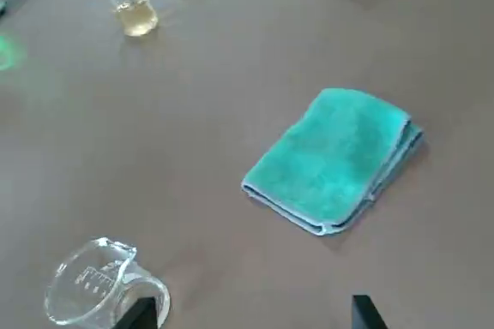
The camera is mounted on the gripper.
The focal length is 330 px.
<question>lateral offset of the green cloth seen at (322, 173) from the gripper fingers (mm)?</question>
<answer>51 to the right</answer>
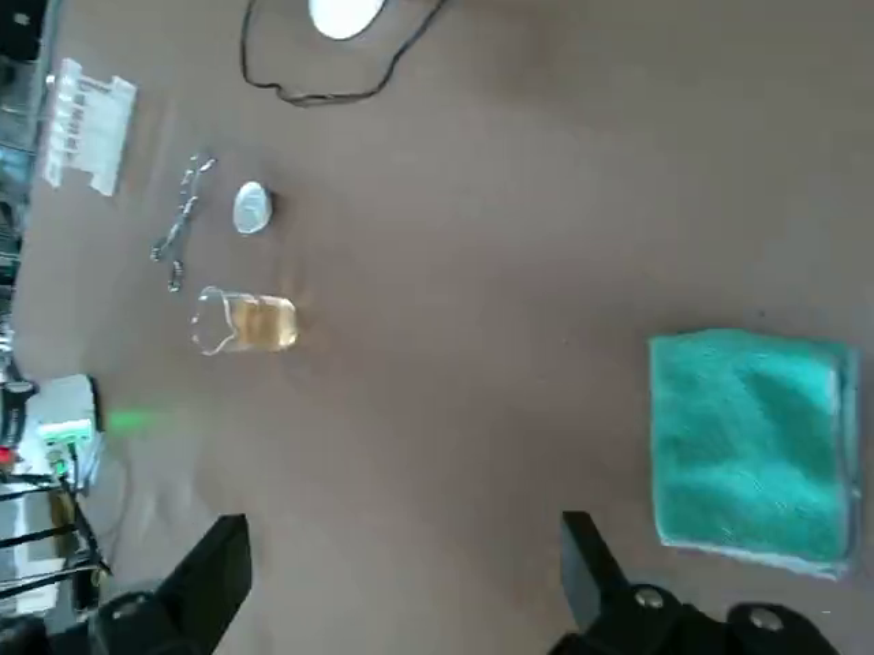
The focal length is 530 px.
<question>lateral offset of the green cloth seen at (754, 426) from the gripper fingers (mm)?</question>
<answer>207 to the right</answer>
